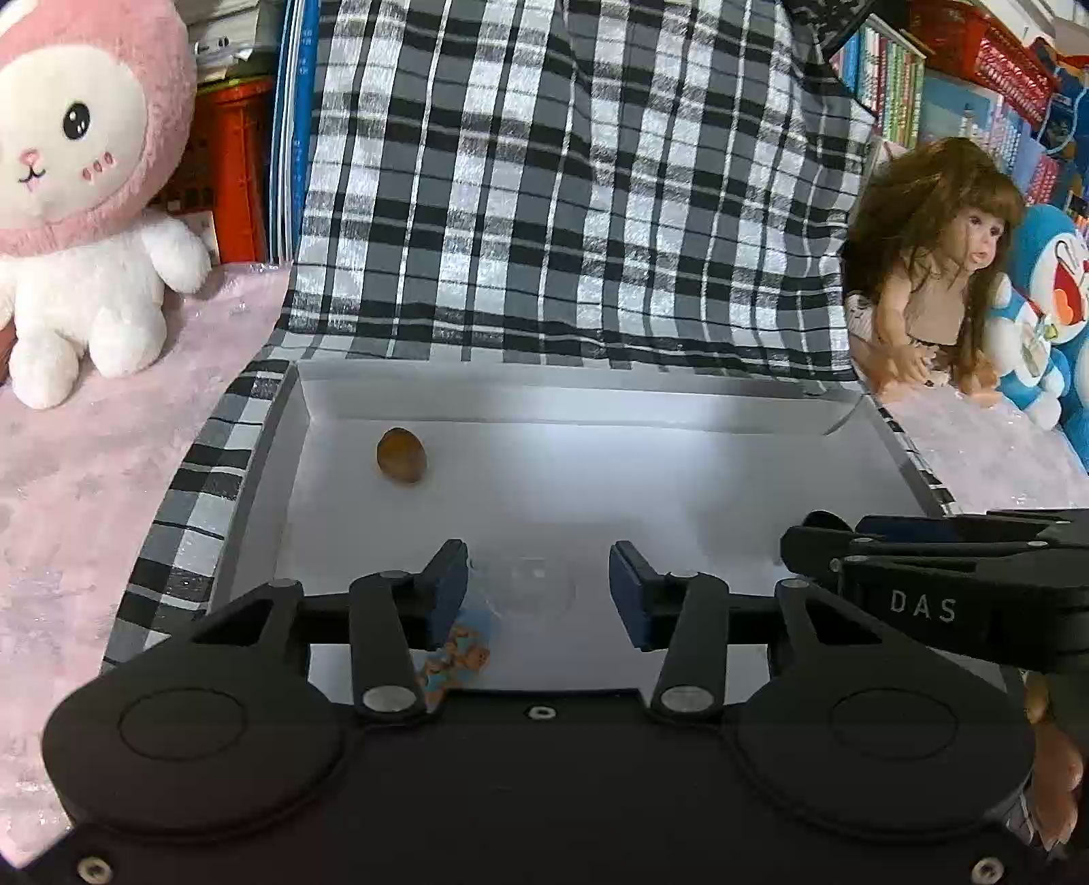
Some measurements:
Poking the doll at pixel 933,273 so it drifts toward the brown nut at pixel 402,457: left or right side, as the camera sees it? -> right
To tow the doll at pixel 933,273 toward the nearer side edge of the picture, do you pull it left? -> no
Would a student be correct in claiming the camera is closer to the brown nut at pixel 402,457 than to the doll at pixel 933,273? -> yes
